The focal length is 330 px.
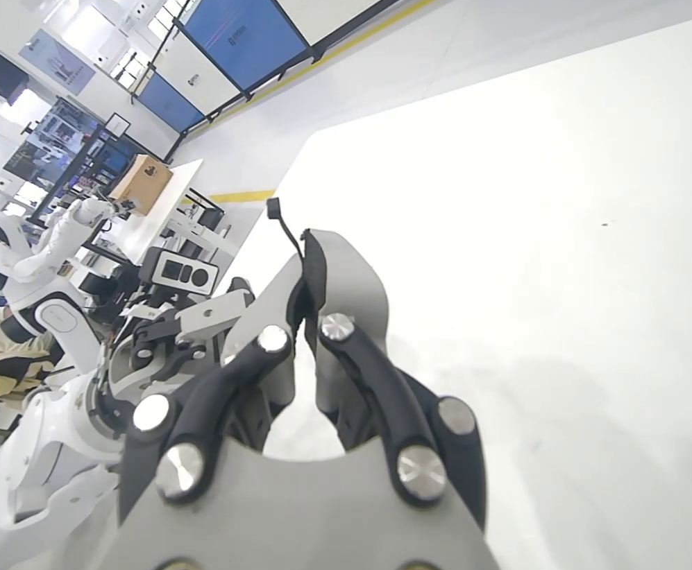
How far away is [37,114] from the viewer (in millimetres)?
3551

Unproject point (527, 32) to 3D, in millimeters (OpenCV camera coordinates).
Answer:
(745, -1047, 1295)

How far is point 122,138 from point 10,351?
294.1 centimetres

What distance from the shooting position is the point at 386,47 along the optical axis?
1919mm

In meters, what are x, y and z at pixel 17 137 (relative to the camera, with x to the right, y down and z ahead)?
(-4.365, -1.964, 3.517)

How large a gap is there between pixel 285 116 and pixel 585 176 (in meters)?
2.563

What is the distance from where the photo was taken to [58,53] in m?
3.332

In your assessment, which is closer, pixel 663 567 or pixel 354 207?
pixel 663 567

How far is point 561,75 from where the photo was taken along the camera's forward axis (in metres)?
0.361

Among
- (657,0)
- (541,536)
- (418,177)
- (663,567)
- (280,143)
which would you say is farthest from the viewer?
(280,143)

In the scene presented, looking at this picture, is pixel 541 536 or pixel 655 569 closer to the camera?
pixel 655 569

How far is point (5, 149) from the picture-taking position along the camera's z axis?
349.6cm

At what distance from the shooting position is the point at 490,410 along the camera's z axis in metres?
0.273

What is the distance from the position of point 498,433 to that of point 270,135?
8.751 ft

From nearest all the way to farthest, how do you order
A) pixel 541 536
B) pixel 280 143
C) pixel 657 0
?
pixel 541 536 → pixel 657 0 → pixel 280 143

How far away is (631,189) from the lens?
10.93 inches

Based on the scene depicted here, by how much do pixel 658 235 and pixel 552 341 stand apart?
0.107m

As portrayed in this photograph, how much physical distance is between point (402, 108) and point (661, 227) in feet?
1.282

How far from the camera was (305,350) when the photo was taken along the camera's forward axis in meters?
0.413

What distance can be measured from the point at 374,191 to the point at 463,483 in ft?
1.443

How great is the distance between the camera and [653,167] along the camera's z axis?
0.274 m

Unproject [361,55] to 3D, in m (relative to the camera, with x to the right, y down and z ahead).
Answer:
(0.119, -1.609, 2.083)

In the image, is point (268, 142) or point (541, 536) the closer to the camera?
point (541, 536)
